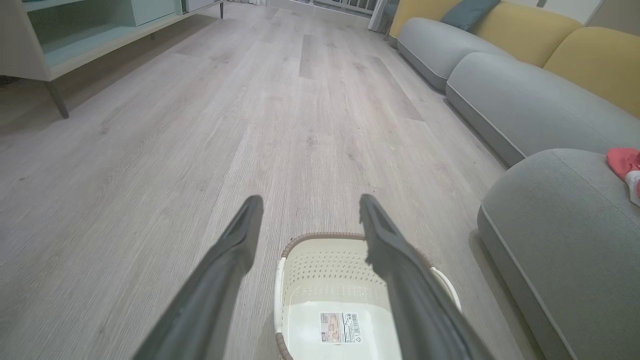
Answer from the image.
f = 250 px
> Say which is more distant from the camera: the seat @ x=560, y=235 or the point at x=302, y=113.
point at x=302, y=113
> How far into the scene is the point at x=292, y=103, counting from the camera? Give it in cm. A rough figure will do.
125
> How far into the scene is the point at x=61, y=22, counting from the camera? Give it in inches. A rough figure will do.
38
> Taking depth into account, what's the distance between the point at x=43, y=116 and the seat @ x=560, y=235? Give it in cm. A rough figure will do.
154
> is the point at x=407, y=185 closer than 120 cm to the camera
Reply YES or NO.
YES
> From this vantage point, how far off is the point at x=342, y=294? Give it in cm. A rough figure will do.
54
